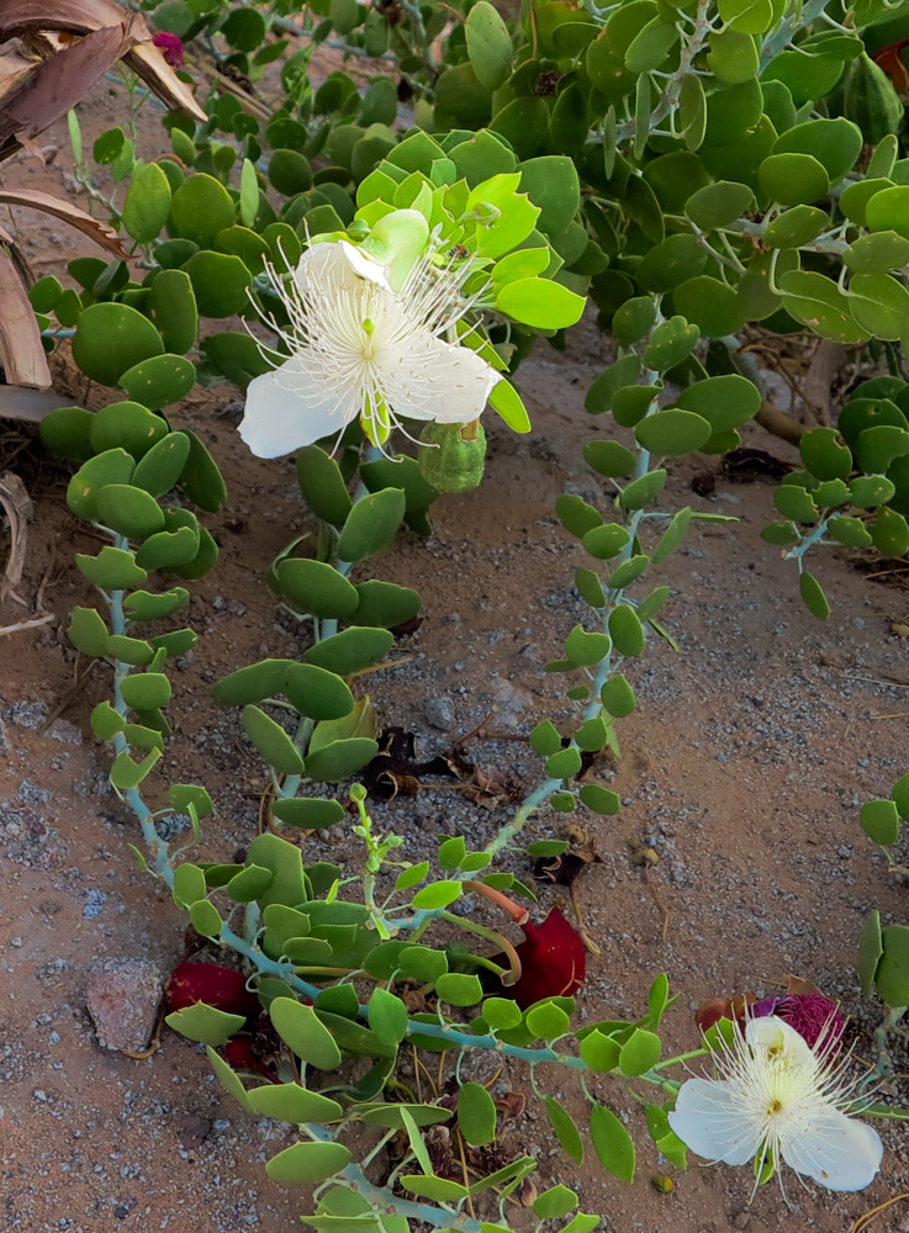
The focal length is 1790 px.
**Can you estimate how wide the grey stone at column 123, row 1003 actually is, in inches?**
0.7

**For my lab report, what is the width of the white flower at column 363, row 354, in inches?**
2.1

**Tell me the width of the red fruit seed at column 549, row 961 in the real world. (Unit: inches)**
0.7

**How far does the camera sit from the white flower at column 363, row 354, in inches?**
15.5

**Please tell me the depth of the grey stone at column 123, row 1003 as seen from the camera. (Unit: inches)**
17.6

